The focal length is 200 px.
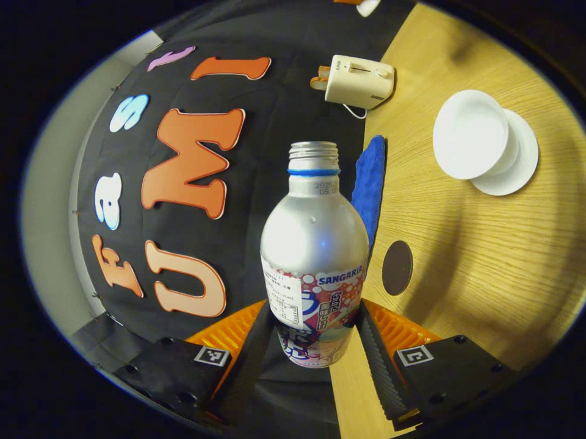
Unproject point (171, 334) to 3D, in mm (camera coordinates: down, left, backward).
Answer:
(520, 516, -545)

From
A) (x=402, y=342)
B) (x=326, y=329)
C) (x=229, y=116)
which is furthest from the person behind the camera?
(x=229, y=116)

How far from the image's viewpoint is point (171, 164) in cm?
49.6

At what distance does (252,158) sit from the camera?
50.7 cm

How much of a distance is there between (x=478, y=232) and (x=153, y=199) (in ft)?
2.422

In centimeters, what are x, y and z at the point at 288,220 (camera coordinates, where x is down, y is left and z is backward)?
(0.0, 0.2, -9.3)

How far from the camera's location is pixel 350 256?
0.291ft

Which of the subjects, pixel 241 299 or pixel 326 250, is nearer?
pixel 326 250

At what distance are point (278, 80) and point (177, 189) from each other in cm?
52.7

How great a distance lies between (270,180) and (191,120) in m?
0.360

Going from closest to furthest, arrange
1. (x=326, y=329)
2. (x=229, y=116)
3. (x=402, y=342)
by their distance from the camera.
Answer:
1. (x=402, y=342)
2. (x=326, y=329)
3. (x=229, y=116)

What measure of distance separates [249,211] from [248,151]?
191 mm

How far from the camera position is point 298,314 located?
0.096m

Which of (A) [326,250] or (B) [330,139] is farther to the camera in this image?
(B) [330,139]

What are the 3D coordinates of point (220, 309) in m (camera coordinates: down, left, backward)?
(0.319, 0.237, -0.529)

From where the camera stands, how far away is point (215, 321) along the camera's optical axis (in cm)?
53.6

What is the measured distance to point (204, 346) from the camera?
6.6 centimetres

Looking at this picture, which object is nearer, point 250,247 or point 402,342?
point 402,342

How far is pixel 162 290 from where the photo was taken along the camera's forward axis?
542 millimetres

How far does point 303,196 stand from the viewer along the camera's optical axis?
9.6 cm

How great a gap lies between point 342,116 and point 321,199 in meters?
0.577

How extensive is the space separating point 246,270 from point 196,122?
0.536m

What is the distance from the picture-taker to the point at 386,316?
100 millimetres
